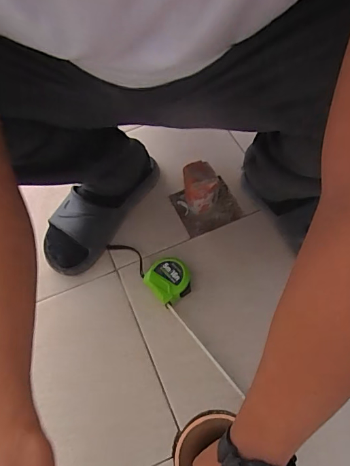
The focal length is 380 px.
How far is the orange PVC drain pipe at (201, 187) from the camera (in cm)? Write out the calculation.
Opposite edges: (200, 160), (200, 213)
Actual size ≈ 8.9 cm
Size in the image = 213 - 160 = 53 px
Depth = focal length · actual size / size in the image = 380 · 8.9 / 53 = 63.8 cm
